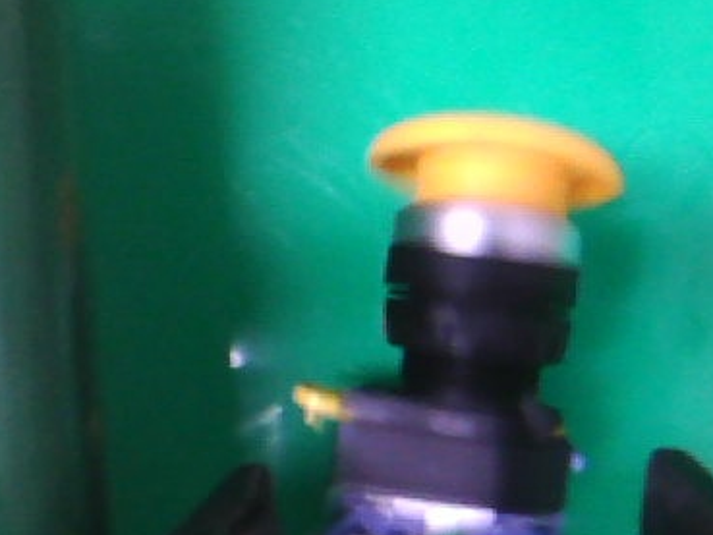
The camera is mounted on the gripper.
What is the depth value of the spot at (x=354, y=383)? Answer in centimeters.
Approx. 16.0 cm
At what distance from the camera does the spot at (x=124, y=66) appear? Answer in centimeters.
Approx. 16.2 cm
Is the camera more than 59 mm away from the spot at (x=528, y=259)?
Yes
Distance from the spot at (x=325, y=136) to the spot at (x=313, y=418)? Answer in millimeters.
Approx. 48 mm
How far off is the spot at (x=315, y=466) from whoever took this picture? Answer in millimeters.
Approx. 159 mm
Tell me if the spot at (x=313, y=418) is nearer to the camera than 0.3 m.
Yes
